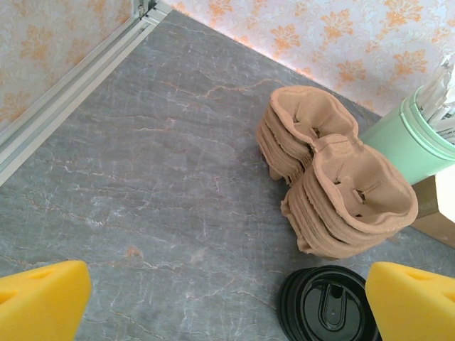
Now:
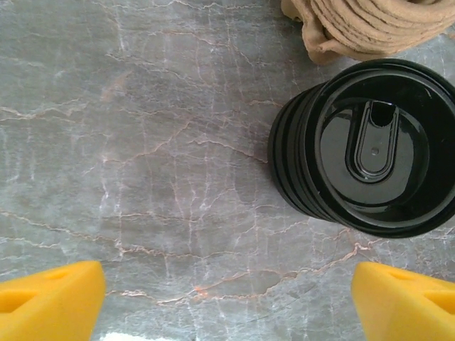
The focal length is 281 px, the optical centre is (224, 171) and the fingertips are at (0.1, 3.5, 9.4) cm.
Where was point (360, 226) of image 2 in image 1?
out of view
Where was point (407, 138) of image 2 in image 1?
[353, 307]
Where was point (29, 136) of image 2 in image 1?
[153, 278]
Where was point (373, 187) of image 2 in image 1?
[333, 334]
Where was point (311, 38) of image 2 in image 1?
[302, 244]
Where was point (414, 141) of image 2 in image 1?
[358, 310]
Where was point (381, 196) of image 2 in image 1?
[338, 339]
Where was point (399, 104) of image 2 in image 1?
[346, 286]
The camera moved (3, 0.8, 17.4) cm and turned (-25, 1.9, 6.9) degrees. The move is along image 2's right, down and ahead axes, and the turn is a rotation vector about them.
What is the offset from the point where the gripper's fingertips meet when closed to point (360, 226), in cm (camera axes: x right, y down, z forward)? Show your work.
Match in image 1: out of view, so can't triangulate
Estimated depth ≈ 13.7 cm
Right of the camera = (x − centre x) × depth / focal length = (360 − 224) × 13.7 / 281 = 6.6 cm
Down from the camera = (y − centre y) × depth / focal length = (226 − 171) × 13.7 / 281 = 2.7 cm
From the fingertips = (right, down, depth) − fingertips = (6.6, 2.7, 13.7) − (0.1, 3.5, 9.4) = (6.5, -0.8, 4.3) cm
Between the fingers? no
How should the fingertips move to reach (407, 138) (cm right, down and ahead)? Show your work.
Match in image 1: (353, 307)
Lens distortion: small
With the camera's turn undone = (353, 307) rotated by (25, -1.9, -6.9) degrees = (338, 161)
Parallax in x = 338 − 407 = -69 px
Pixels from centre = 338 − 224 = 114 px
Depth = (focal length × move right − pixels from centre × move ahead) / parallax = (281 × 3 − 114 × 17.4) / (-69) = (843 − 1983.6) / (-69) = -1140.6 / (-69) = 16.5 cm
Right of the camera ≈ 10.9 cm
Down from the camera ≈ -1.9 cm
From the fingertips = (right, down, depth) − fingertips = (10.9, -1.9, 16.5) − (0.1, 3.5, 9.4) = (10.8, -5.4, 7.1) cm
Between the fingers? no
